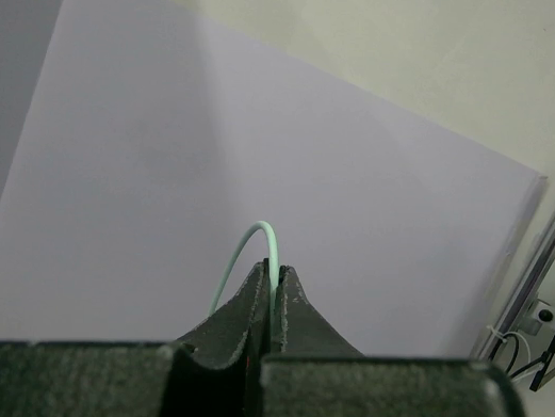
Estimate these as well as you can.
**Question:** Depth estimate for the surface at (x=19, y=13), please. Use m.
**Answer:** around 0.750 m

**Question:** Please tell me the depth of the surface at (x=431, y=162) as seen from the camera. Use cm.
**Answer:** around 84.5 cm

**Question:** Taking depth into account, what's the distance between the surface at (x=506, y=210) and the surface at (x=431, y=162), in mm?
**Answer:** around 190 mm

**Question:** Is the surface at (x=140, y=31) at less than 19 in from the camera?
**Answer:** no

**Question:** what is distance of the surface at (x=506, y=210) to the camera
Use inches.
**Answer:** around 33.5 in

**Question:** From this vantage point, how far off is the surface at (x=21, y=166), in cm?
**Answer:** around 86.9 cm

